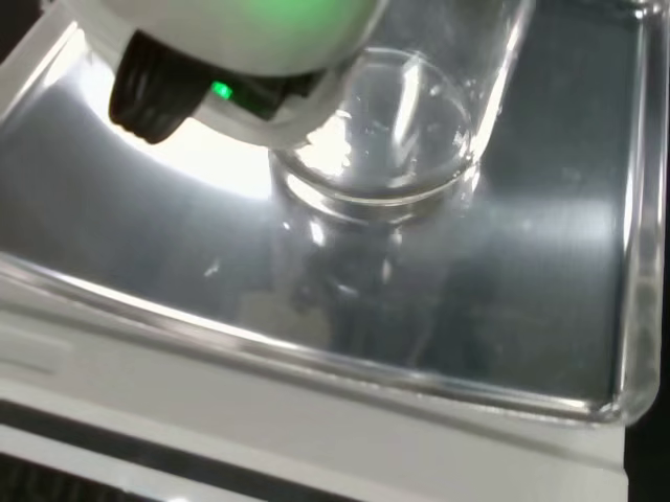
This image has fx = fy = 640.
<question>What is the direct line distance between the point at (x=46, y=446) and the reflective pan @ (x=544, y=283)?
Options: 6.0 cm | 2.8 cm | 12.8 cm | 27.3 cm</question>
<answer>12.8 cm</answer>
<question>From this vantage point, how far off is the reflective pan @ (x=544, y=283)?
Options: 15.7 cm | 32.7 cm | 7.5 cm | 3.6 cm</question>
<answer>15.7 cm</answer>
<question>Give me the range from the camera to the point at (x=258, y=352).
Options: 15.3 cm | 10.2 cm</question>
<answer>15.3 cm</answer>
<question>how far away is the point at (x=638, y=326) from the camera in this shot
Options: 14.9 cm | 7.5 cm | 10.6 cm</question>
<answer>14.9 cm</answer>
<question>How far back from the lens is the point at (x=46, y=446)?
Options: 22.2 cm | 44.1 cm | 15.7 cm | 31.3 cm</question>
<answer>15.7 cm</answer>
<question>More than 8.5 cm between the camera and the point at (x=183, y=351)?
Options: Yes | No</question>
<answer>Yes</answer>
